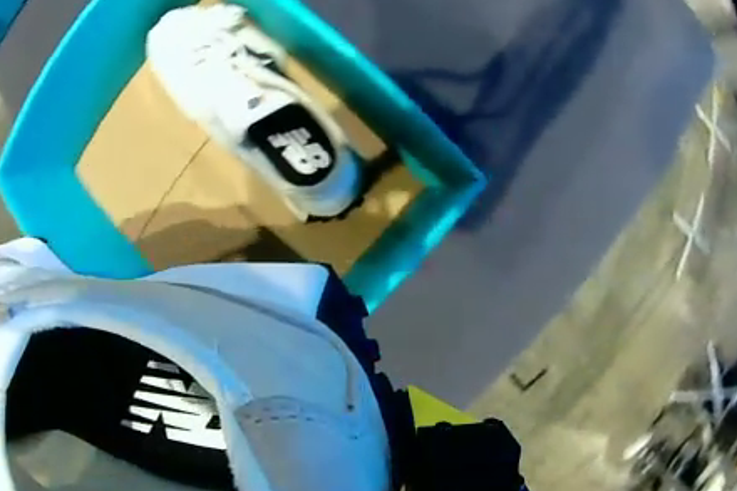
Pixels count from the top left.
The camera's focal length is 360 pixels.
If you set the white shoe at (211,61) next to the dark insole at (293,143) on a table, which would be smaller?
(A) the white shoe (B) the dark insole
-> (B) the dark insole
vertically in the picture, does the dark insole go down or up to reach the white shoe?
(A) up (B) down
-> (A) up
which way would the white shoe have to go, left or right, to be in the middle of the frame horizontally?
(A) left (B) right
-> (B) right
